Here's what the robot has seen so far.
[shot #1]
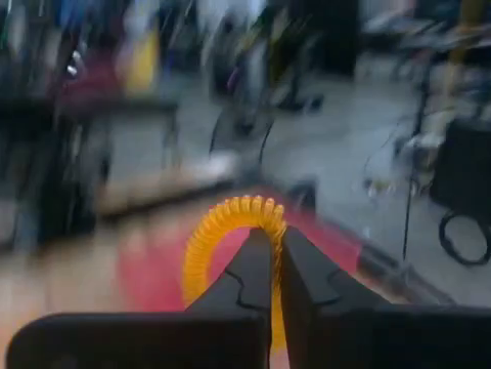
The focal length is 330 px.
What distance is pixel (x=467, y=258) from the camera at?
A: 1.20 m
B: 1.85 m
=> B
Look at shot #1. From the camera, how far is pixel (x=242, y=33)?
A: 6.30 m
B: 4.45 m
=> B
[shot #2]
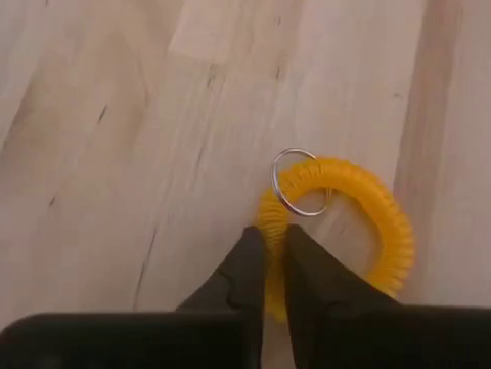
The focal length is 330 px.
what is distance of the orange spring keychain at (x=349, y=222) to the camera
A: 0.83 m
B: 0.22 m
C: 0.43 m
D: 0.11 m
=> D
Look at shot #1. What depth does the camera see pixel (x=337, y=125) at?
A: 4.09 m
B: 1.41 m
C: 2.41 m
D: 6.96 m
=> A
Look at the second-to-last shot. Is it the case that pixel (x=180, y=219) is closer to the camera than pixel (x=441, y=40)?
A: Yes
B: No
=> A
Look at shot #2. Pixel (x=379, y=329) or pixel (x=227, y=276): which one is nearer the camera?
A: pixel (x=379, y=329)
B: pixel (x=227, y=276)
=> A
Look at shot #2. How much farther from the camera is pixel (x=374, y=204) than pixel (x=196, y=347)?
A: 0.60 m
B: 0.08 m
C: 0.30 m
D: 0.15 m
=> B
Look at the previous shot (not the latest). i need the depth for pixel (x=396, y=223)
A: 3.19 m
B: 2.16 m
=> B
